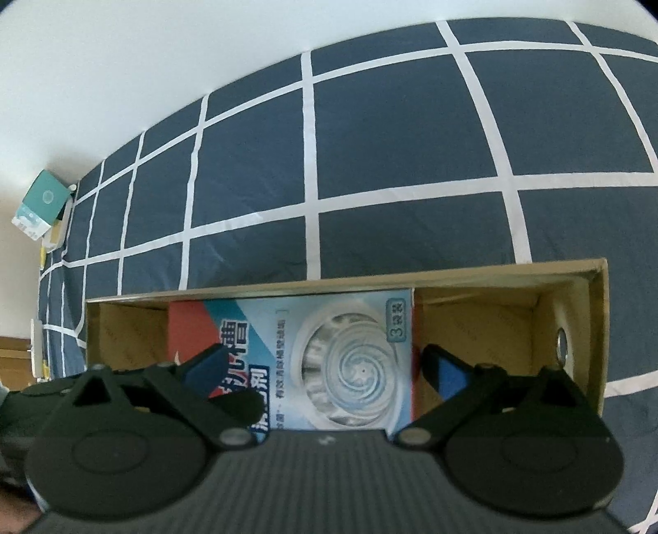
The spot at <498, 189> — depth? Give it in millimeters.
about 186 mm

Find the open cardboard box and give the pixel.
<452, 272>

